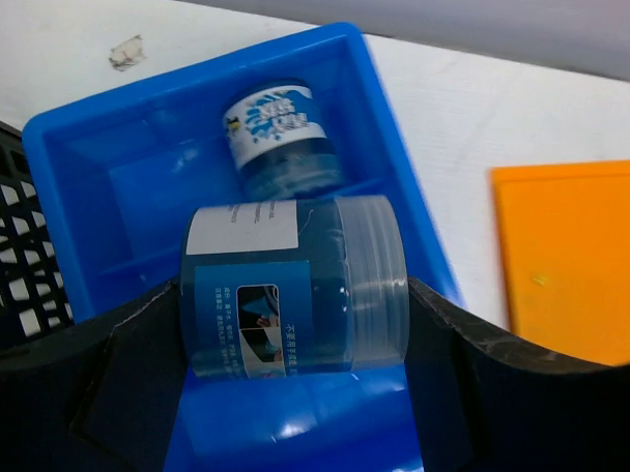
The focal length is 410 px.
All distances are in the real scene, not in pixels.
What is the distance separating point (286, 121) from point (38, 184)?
140 millimetres

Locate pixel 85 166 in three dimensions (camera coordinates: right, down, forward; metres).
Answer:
(-0.149, -0.046, 0.262)

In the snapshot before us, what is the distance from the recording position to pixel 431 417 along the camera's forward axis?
10.3cm

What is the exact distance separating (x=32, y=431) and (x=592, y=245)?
346 millimetres

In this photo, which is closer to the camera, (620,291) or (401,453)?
(401,453)

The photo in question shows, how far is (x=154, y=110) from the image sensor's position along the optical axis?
0.243 meters

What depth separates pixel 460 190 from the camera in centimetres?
30.8

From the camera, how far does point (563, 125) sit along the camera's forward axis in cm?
31.5

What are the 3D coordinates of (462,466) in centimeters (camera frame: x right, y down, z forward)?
(3.0, 4.7, 8.1)

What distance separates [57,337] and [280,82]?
19.7 centimetres

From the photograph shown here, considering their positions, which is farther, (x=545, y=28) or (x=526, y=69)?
(x=526, y=69)

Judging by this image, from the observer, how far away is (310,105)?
24.6 centimetres

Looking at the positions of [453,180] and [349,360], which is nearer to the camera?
[349,360]

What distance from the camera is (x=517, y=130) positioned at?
31.4cm

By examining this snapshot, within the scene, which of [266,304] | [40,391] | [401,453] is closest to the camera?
[40,391]

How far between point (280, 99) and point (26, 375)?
0.686ft

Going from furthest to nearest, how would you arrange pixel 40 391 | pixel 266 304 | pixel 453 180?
1. pixel 453 180
2. pixel 266 304
3. pixel 40 391

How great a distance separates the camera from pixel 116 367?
86 mm

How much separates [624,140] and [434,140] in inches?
5.91

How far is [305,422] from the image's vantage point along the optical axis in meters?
0.283

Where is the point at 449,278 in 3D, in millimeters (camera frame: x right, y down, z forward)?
(71, 23, 215)

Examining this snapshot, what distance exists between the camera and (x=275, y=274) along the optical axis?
0.117m

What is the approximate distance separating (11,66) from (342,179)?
0.273m
